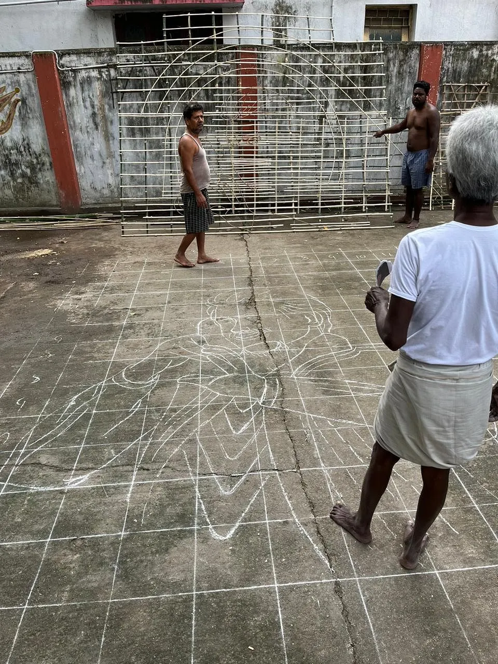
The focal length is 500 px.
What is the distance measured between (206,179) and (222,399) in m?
2.65

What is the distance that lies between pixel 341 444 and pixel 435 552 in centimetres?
71

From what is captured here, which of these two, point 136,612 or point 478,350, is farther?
point 136,612

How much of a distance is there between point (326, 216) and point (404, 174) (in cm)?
104

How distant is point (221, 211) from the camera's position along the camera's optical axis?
6.75 metres

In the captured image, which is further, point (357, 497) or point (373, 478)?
point (357, 497)

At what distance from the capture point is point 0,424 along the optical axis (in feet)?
9.00

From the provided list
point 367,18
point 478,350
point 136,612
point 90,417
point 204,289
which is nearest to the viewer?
point 478,350

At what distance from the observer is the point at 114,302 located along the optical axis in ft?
14.0

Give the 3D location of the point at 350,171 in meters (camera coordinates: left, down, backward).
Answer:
(-1.32, -2.07, -6.43)

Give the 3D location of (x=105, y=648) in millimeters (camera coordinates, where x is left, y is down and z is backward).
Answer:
(467, 1025, -1612)

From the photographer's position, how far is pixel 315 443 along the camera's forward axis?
2506mm

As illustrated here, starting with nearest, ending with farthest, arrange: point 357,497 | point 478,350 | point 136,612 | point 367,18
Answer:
point 478,350 < point 136,612 < point 357,497 < point 367,18

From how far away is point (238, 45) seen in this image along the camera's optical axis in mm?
6035

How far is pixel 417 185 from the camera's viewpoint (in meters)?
5.83

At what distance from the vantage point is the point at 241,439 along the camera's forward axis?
8.36ft

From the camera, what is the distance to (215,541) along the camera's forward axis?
1.98m

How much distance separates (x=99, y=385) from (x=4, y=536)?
3.77 feet

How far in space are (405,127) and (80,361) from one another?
4591 mm

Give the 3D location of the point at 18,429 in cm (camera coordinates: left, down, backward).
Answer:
(125, 53, -270)

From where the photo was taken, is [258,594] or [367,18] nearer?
[258,594]

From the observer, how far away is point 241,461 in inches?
94.2

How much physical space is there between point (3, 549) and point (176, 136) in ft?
18.8
